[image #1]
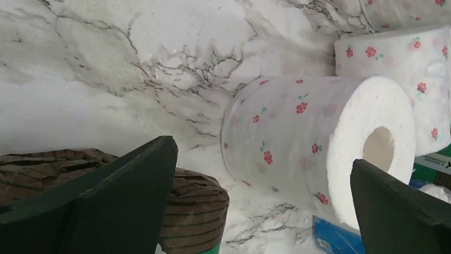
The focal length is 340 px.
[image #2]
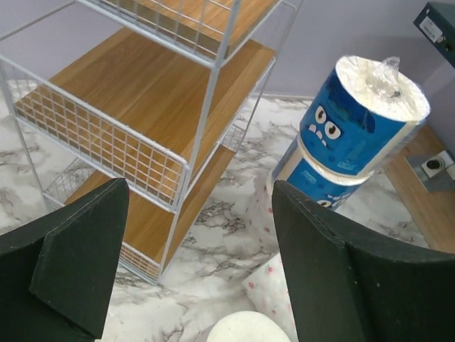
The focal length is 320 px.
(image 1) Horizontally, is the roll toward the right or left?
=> right
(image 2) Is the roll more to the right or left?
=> right
